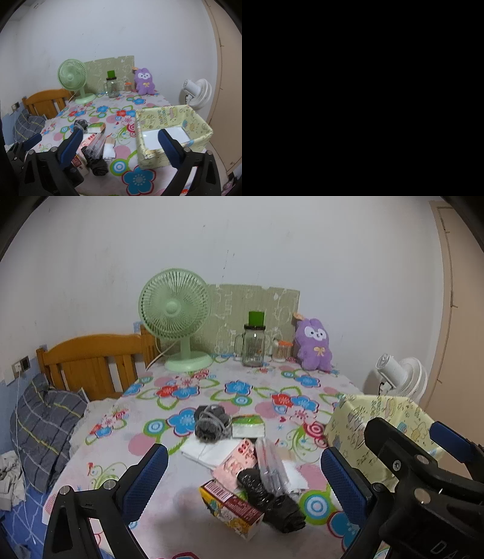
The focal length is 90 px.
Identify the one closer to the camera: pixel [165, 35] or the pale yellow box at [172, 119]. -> the pale yellow box at [172, 119]
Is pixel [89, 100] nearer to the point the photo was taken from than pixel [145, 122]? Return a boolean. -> false
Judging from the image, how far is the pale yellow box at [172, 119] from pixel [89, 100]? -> about 21.8 inches
